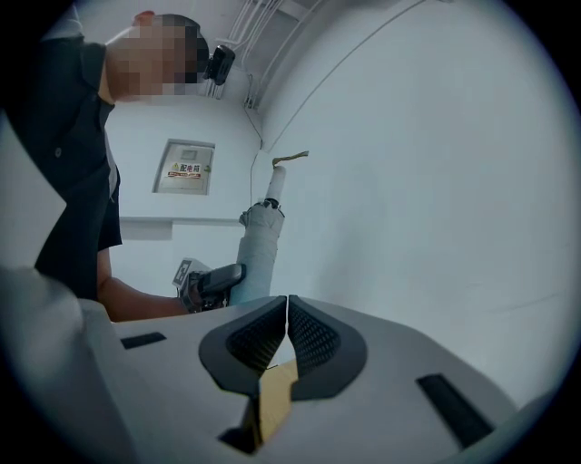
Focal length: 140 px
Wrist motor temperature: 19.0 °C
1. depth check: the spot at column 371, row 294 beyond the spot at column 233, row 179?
no
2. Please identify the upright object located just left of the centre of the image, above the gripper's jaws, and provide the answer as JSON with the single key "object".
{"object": "folded umbrella"}
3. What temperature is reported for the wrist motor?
The reported wrist motor temperature is 19.0 °C.
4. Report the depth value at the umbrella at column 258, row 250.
21.2 cm
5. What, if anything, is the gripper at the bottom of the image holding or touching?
Nothing is clearly held at the tips of the black jaws, although a yellowish piece that cannot be identified with certainty is visible between them near their base.
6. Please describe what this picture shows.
The picture is a fisheye view over a pair of black gripper jaws, showing a person in dark clothing on the left, a folded light grey umbrella held upright, and white walls with a small panel and pipes in the background.
